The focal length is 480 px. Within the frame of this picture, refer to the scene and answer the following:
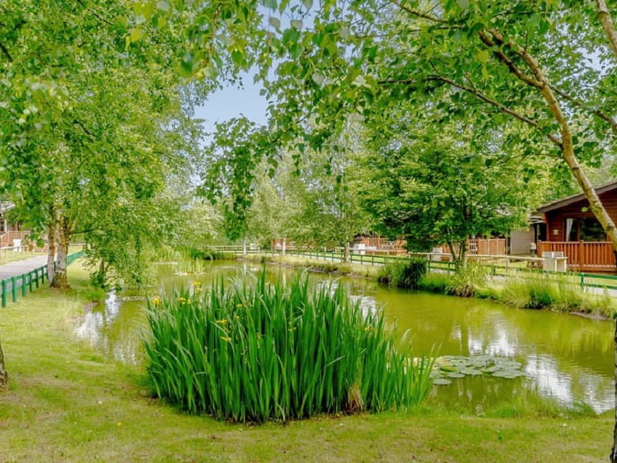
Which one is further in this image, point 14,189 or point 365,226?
point 365,226

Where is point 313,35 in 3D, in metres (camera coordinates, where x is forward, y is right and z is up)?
(2.15, 0.02, 0.88)

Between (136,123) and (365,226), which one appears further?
(365,226)

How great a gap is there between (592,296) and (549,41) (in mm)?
10169

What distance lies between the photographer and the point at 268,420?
15.6ft

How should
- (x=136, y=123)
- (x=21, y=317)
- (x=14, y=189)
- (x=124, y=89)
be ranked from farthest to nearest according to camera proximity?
(x=136, y=123) > (x=21, y=317) > (x=124, y=89) > (x=14, y=189)

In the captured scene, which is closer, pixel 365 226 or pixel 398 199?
pixel 398 199

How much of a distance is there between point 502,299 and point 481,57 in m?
13.9

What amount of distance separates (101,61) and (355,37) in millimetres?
5128

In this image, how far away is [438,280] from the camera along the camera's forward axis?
18.3 m

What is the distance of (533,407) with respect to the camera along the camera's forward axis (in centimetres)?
580

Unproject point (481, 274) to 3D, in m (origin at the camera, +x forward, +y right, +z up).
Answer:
(17.01, 6.17, -1.53)

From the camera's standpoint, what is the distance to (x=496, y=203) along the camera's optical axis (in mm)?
17225

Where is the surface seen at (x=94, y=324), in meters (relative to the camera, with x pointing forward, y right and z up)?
(11.68, -5.24, -2.26)

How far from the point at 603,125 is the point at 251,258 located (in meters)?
31.9

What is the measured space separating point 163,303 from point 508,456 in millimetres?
4067

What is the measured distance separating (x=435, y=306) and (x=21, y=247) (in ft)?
103

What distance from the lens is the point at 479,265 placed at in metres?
17.4

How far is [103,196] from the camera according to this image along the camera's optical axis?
5.55 meters

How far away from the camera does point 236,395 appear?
186 inches

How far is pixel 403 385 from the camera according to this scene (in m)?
5.32

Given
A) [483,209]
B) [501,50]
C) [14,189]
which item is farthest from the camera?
[483,209]

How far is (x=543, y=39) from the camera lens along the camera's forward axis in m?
4.38
